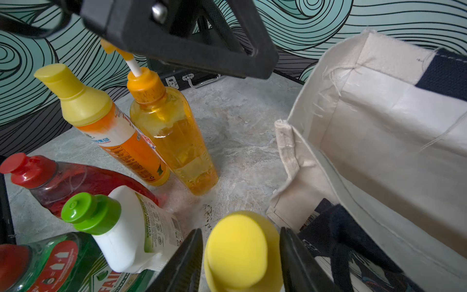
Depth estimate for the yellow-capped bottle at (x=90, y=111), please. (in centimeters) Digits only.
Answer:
19.6
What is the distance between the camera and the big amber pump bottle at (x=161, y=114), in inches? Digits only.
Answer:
7.6
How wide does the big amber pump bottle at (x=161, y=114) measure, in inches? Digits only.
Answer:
2.3
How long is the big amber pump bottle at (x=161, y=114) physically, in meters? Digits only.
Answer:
0.227
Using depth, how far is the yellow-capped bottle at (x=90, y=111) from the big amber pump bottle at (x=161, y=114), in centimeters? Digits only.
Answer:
8.7
